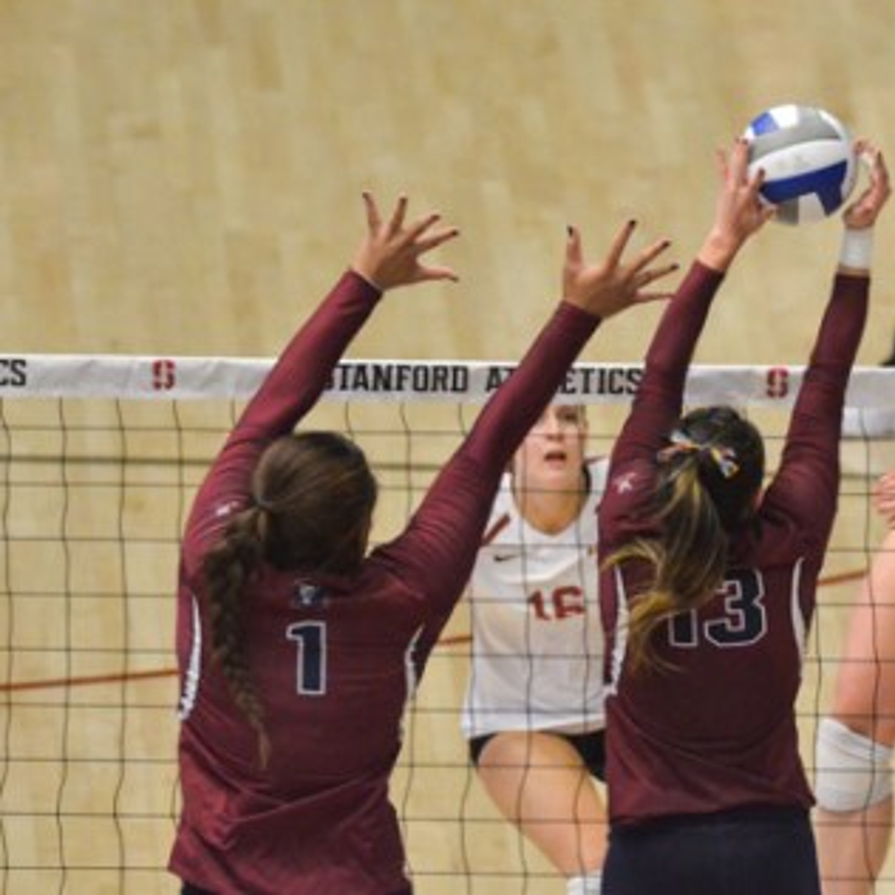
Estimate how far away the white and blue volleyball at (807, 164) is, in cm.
1539.8
